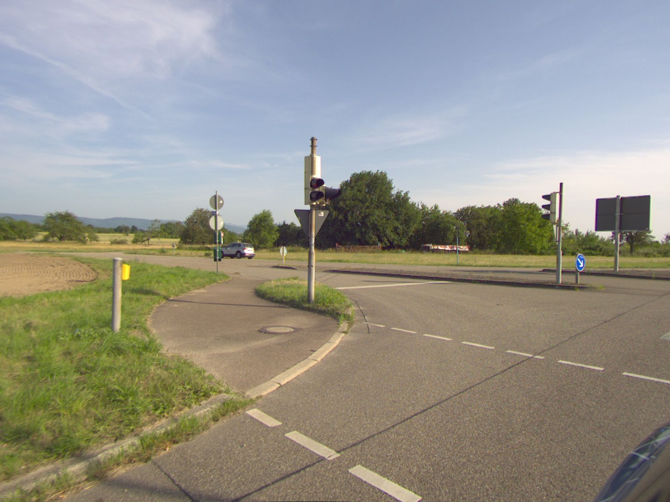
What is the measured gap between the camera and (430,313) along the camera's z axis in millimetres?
9150

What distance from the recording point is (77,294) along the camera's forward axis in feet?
31.8

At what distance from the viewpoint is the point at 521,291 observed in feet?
44.6

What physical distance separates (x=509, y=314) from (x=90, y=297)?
29.9 ft

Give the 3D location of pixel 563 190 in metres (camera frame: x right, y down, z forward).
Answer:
(8.64, -2.22, 16.29)

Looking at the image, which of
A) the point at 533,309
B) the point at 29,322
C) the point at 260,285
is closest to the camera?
the point at 29,322

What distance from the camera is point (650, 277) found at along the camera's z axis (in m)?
19.9

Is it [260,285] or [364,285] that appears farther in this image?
[364,285]

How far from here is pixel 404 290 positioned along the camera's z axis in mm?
13727

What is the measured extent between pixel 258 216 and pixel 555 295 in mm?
57895

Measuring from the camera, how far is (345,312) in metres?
8.47

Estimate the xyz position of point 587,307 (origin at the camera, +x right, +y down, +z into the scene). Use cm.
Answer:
(595, 129, 1025)

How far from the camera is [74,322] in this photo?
5.90 metres

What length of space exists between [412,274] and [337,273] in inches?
160

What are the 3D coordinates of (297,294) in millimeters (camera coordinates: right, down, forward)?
(-924, 1020, 10103)

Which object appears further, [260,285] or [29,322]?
[260,285]

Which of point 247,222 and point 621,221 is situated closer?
point 621,221

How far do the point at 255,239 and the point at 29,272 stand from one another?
45.2m

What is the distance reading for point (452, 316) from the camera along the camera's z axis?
883cm

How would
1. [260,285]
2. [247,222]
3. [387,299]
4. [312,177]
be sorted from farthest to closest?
[247,222]
[260,285]
[387,299]
[312,177]

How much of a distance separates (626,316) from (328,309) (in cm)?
627

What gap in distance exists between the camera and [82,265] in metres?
25.8

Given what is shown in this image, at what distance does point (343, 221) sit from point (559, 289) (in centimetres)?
6173
